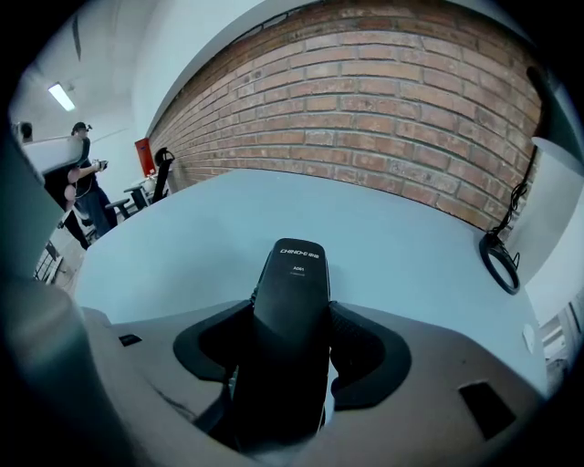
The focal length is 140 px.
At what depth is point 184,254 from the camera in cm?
21.2

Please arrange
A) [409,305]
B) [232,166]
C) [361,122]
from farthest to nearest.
1. [232,166]
2. [361,122]
3. [409,305]

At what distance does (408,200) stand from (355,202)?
0.681 feet

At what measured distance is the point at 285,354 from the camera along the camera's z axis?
0.074m

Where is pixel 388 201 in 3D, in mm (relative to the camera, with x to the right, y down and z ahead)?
(280, -91, 350)

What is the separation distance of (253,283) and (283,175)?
47.5cm

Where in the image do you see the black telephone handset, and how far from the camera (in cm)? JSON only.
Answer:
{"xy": [293, 274], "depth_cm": 10.4}

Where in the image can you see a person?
[82, 173]

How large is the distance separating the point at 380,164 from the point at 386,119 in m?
0.140

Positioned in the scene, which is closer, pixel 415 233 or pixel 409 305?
pixel 409 305

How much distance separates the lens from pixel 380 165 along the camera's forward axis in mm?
366

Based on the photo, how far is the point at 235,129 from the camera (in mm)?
586

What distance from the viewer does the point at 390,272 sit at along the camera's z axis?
17.5cm

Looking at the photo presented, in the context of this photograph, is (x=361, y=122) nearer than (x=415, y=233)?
No

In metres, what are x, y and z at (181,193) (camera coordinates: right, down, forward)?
(-0.448, -0.156, 0.458)

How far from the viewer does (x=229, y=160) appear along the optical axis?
73.3 centimetres

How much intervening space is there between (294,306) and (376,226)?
0.818 ft

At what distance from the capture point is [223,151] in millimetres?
727

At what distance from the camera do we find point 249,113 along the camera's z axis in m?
0.500
